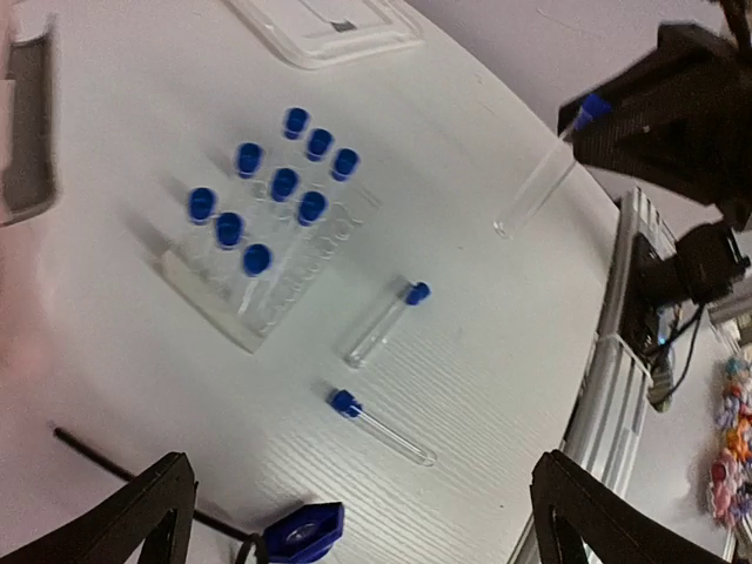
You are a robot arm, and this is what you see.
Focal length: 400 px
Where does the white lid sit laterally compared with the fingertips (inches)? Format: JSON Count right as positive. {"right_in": -1.8}
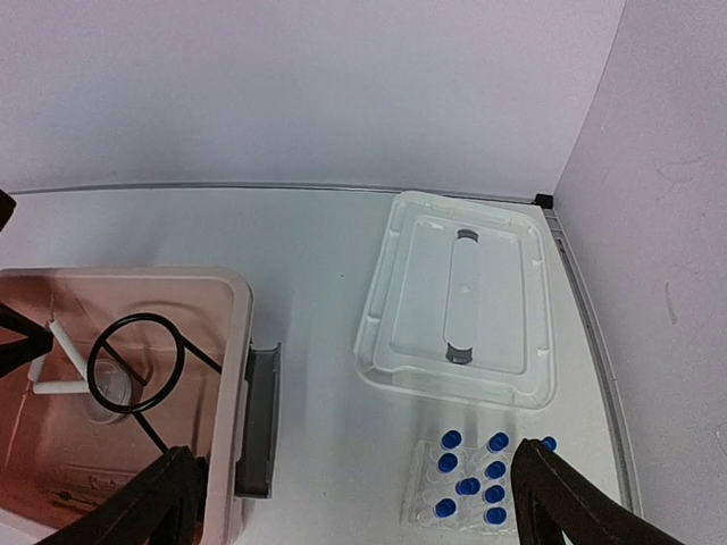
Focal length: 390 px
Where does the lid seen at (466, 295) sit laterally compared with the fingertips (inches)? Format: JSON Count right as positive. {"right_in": 5.3}
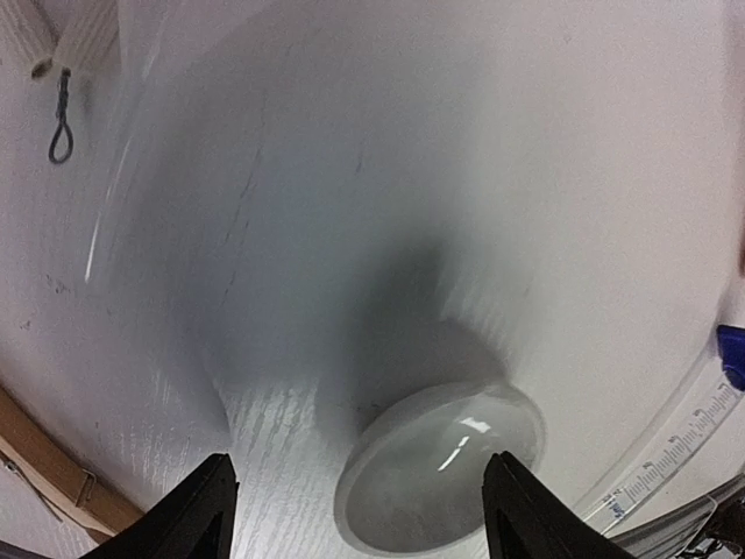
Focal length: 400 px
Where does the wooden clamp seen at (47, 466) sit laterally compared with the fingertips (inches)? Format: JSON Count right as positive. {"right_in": -3.6}
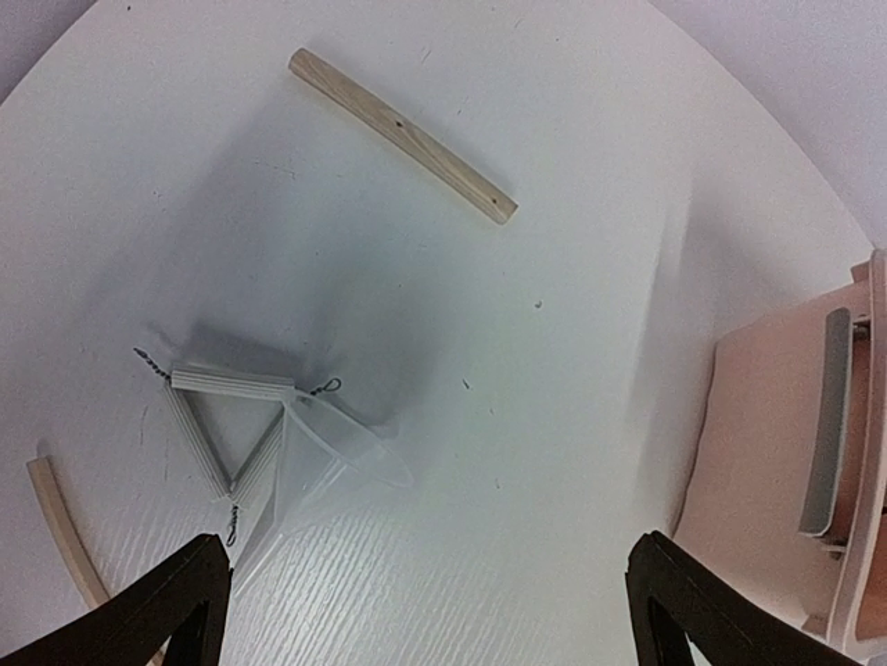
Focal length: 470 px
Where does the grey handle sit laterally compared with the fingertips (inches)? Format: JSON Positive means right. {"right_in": 7.0}
